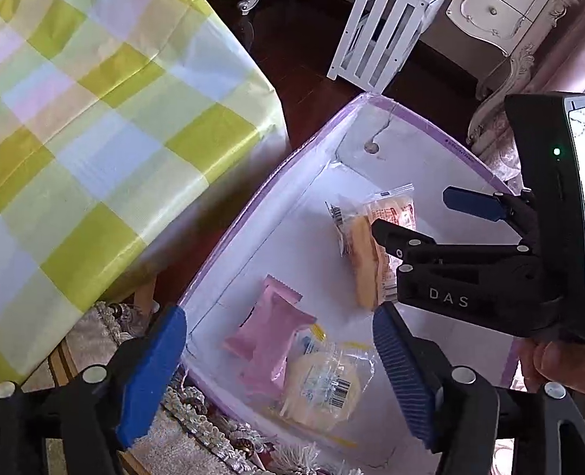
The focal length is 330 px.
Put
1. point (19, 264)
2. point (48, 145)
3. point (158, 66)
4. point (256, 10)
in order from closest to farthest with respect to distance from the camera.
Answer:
1. point (19, 264)
2. point (48, 145)
3. point (158, 66)
4. point (256, 10)

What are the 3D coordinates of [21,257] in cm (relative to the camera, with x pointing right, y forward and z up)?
(-16.2, 15.2, -1.4)

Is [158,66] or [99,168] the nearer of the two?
[99,168]

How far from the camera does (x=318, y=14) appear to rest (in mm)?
1447

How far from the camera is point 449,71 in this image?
1426 mm

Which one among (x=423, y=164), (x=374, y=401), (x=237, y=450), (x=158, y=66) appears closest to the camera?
(x=237, y=450)

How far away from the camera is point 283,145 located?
0.900ft

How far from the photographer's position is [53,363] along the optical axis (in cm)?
14.1

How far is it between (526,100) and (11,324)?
10.77 inches

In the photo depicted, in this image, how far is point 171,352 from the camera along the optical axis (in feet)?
0.306

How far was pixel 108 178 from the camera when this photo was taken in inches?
7.37

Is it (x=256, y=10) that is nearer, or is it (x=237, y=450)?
(x=237, y=450)

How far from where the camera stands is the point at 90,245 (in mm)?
168

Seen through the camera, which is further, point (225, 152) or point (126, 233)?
point (225, 152)

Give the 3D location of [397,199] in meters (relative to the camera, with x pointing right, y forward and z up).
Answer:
(0.100, 0.307, 0.036)

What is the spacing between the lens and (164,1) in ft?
0.684

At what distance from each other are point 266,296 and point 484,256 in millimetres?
196

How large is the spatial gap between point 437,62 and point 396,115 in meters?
1.481

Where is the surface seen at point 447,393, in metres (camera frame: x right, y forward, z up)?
(0.039, 0.070, -0.039)

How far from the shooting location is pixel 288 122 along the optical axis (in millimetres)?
1065

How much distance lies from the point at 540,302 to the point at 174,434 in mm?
167

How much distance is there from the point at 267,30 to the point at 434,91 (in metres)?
0.816

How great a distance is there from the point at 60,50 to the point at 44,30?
4.2 centimetres
